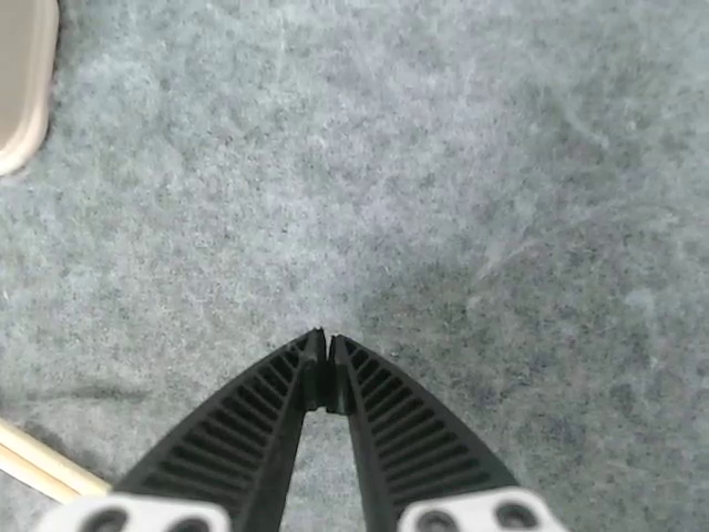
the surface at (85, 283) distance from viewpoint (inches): 6.5
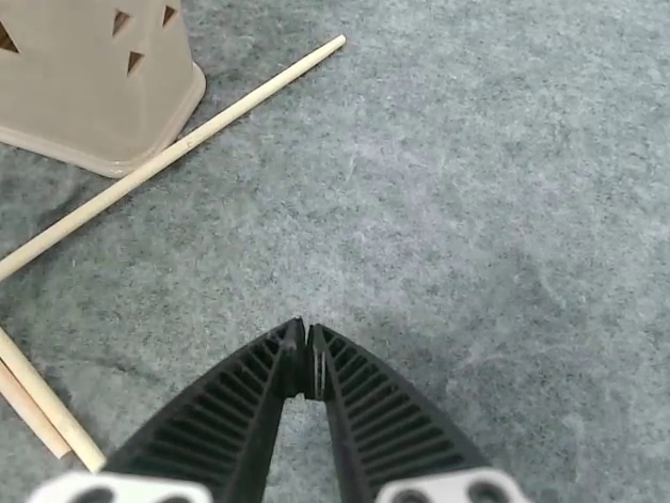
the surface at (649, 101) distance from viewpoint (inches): 9.8
